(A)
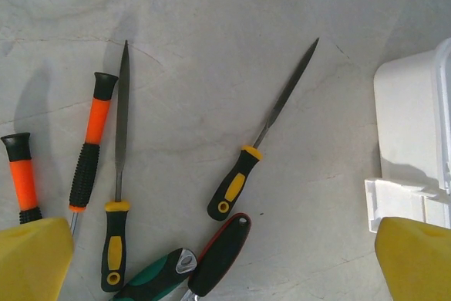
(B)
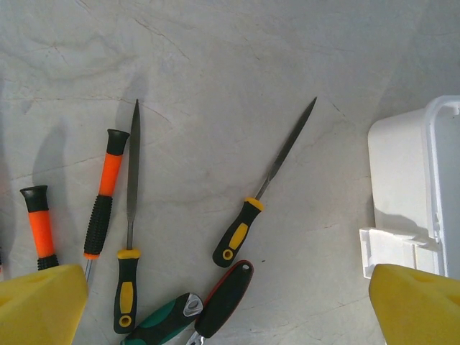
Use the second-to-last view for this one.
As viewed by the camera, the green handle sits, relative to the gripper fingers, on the left.
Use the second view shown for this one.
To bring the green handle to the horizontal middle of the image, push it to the right.
